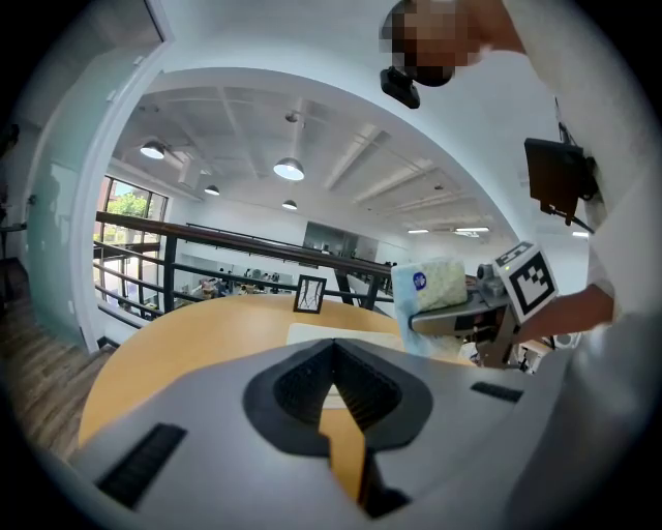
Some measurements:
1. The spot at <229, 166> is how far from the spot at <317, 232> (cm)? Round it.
361 centimetres.
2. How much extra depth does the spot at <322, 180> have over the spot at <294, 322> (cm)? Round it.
404 centimetres.
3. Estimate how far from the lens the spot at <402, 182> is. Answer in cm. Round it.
338 centimetres.
